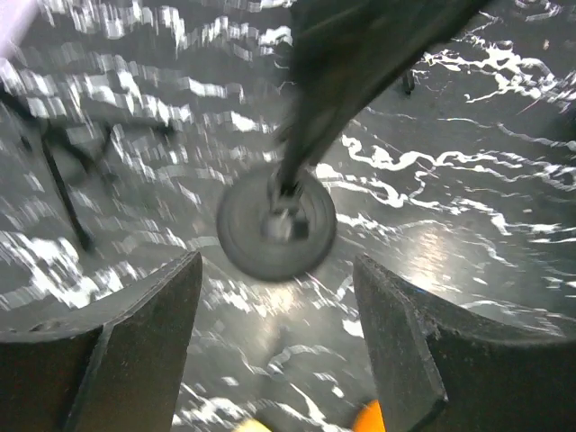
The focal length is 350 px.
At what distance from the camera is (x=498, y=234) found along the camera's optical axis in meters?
0.334

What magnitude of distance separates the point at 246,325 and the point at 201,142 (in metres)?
0.203

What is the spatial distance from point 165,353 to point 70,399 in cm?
4.3

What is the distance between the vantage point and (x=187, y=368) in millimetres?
321

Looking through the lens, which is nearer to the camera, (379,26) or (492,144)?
(379,26)

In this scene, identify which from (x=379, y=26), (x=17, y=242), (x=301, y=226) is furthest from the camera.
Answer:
(x=17, y=242)

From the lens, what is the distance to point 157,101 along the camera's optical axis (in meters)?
0.416

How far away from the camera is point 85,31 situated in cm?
46.1

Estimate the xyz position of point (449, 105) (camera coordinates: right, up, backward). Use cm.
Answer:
(18.3, 12.3, -38.1)

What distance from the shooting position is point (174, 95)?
0.416m

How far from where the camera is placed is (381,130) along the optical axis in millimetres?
378

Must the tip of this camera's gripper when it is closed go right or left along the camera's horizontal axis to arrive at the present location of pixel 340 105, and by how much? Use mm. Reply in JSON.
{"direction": "right", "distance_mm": 23}

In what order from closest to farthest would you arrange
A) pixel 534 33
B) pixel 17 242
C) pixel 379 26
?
pixel 379 26
pixel 17 242
pixel 534 33

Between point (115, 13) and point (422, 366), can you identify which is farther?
point (115, 13)

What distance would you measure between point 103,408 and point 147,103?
407 mm

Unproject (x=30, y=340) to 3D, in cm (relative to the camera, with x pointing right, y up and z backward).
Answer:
(-3.5, -1.7, -4.9)

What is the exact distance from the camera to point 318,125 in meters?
0.132

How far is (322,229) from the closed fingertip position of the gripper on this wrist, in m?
0.202

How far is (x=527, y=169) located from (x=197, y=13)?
0.430 m

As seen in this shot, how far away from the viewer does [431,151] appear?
0.366 m

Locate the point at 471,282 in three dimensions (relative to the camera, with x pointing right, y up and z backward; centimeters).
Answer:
(17.5, -5.8, -32.3)

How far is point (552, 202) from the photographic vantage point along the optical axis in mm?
339

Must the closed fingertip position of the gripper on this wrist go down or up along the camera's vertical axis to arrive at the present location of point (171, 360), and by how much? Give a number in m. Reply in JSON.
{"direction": "down", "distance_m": 0.026}

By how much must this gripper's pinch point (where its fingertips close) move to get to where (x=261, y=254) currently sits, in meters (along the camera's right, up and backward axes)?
(-0.018, -0.016, -0.198)

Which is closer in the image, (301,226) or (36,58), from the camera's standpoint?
(301,226)

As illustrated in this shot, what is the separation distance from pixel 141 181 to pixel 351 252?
23.6cm

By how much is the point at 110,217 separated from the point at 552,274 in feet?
1.436
